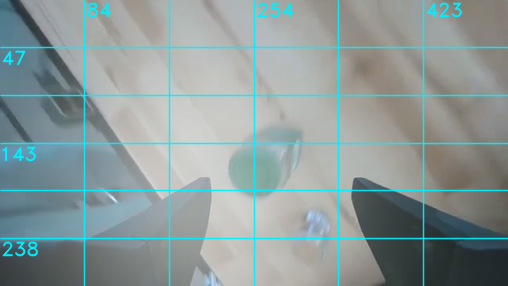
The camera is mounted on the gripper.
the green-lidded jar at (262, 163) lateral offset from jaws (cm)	left by 0.8
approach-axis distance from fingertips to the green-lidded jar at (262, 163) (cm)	8.7
